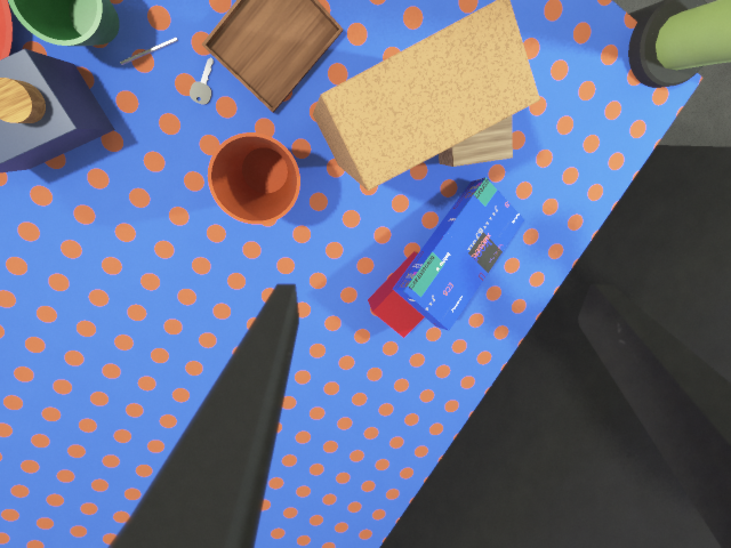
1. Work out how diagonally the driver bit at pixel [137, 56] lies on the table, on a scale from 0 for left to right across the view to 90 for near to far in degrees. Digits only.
22
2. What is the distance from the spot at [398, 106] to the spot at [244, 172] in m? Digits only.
0.258
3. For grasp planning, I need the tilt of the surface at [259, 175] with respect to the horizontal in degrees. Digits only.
0
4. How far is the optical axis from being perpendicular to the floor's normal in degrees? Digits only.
70
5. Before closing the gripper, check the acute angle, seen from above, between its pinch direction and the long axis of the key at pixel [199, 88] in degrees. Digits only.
66
